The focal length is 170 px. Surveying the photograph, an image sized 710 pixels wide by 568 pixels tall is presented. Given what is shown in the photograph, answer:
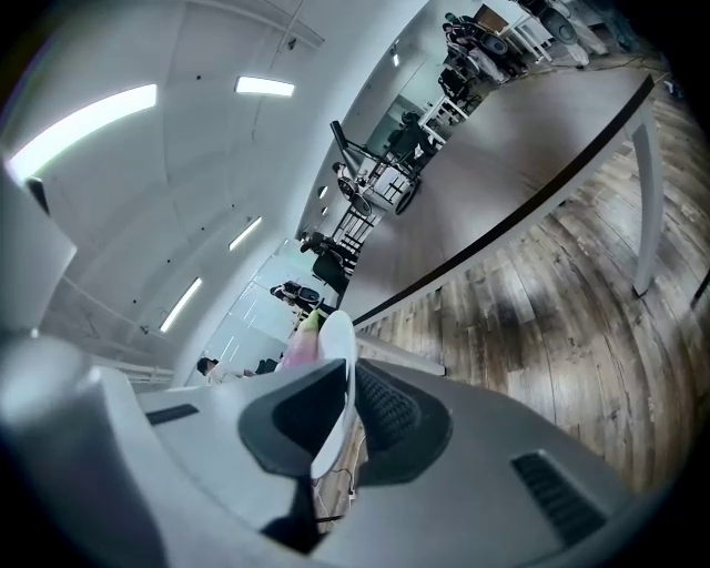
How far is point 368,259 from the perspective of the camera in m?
0.86

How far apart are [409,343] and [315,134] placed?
442.9 cm

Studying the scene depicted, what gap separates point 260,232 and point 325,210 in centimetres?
223.3

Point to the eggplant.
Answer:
(301, 345)

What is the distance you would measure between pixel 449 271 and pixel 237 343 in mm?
4663

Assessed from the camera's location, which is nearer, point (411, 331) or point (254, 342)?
point (411, 331)

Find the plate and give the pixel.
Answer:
(337,335)

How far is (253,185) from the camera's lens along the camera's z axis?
151.80 inches

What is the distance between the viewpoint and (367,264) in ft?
2.73

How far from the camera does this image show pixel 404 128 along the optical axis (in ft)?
8.00

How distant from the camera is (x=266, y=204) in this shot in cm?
464.9

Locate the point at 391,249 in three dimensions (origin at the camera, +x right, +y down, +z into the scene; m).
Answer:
(0.145, -0.124, 0.641)

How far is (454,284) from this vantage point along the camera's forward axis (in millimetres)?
1231

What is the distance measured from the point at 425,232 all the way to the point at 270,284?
471.8cm

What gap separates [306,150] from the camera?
132.99 inches

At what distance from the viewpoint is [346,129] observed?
3.87 meters

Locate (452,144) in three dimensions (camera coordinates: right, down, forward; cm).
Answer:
(45.4, -62.9, 58.5)

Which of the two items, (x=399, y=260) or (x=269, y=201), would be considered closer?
(x=399, y=260)

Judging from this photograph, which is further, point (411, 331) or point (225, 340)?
point (225, 340)
